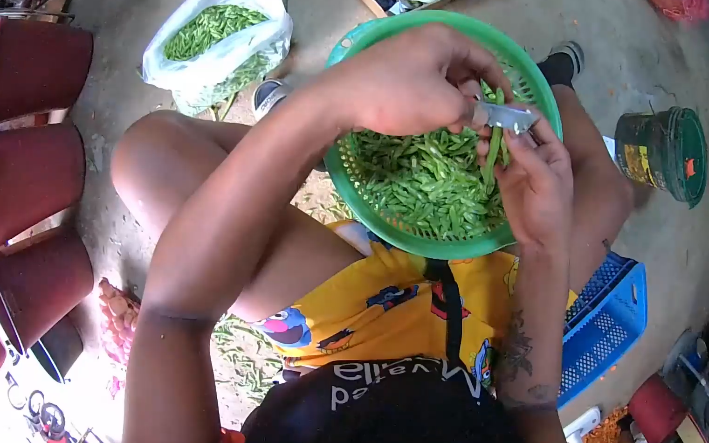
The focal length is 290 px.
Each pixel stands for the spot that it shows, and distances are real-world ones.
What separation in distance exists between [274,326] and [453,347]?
0.23 m

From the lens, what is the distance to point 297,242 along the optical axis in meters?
0.35

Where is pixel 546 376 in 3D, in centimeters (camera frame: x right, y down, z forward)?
(23.4, 17.9, 24.9)

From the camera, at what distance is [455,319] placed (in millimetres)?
345

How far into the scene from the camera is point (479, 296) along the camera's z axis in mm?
377

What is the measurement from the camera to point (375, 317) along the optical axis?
346mm

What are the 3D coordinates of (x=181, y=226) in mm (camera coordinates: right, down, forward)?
(-134, 1, 193)

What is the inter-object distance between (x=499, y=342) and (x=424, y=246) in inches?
6.56

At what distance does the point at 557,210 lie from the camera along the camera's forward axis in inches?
7.83

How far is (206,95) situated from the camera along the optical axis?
0.61 meters

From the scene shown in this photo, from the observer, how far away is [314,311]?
32.4cm

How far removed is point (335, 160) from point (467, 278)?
0.26m

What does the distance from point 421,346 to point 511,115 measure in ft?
0.87

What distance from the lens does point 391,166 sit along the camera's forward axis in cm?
36.8

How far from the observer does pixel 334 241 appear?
401 millimetres

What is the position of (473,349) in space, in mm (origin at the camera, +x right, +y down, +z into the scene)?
(162, 169, 335)

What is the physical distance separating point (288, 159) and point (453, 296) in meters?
0.29

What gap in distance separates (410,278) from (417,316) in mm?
92
